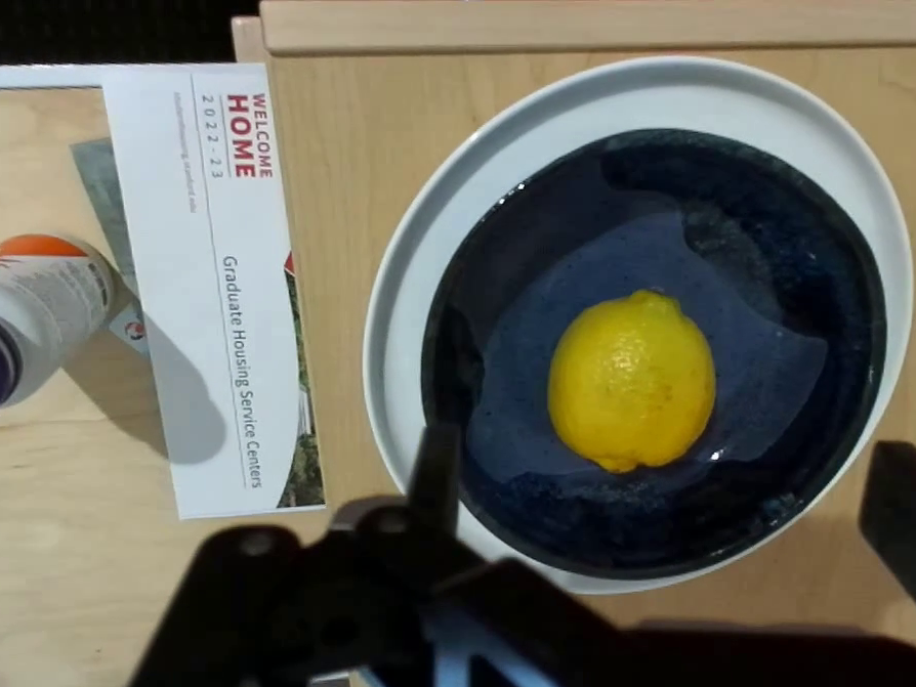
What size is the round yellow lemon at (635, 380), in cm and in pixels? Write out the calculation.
True size ≈ 6.8 cm
Opposite edges: (548, 396), (713, 366)
Size in the image = √((713 − 548)² + (396 − 366)²) = 168 px
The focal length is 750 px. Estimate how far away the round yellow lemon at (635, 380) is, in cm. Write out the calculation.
Distance from the camera = focal length × true size / size in the image = 750 × 6.8 / 168 = 30.4 cm
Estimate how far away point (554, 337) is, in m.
0.334
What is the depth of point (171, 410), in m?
0.368
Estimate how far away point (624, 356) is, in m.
0.294
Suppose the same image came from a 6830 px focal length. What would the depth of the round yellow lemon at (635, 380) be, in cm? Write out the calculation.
Distance from the camera = focal length × true size / size in the image = 6830 × 6.8 / 168 = 276.5 cm
